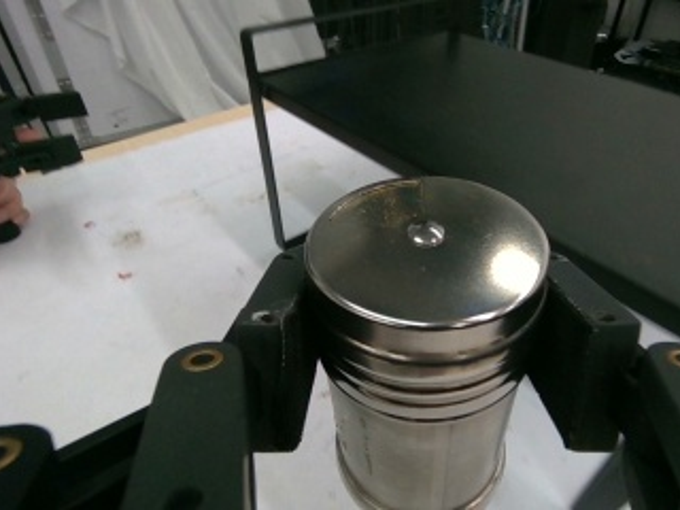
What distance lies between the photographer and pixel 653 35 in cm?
261.4

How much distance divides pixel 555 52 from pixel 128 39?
1827 millimetres

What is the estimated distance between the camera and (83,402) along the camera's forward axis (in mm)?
306

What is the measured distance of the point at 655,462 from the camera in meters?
0.058

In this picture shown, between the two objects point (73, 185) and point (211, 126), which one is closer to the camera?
point (73, 185)

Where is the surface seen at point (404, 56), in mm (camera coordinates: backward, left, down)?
(-363, -52, -158)

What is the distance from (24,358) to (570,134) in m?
0.384

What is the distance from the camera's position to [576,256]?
0.570 ft

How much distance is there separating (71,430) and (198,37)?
1.719 meters

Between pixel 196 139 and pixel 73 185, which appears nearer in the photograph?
pixel 73 185

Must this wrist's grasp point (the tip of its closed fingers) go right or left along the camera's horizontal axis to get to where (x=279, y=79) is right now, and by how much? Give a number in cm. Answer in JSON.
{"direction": "left", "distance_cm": 5.9}

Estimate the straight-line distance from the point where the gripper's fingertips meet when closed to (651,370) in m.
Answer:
0.059

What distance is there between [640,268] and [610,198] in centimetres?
4.9

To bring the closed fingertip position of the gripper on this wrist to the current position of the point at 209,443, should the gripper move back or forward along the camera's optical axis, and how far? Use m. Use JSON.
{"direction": "back", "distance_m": 0.060}

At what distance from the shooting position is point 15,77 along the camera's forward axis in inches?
61.58

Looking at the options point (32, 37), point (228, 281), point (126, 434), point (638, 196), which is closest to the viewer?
point (126, 434)

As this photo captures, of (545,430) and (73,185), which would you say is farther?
(73,185)

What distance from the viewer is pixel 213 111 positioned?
6.022 feet

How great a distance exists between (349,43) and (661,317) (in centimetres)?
152.8

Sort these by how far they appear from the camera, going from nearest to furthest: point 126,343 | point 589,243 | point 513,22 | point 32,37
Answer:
1. point 589,243
2. point 126,343
3. point 32,37
4. point 513,22

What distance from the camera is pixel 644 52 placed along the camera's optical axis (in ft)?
8.171

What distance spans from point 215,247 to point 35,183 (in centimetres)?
25.1

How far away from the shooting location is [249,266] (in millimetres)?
399

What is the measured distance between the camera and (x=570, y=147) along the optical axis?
0.238 m

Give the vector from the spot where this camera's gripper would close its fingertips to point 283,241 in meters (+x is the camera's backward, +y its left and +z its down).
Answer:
(-0.301, 0.066, -0.018)

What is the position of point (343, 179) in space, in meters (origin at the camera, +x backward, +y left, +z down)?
(-0.504, -0.005, -0.082)

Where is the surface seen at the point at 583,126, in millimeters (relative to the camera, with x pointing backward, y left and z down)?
(-259, -142, -75)
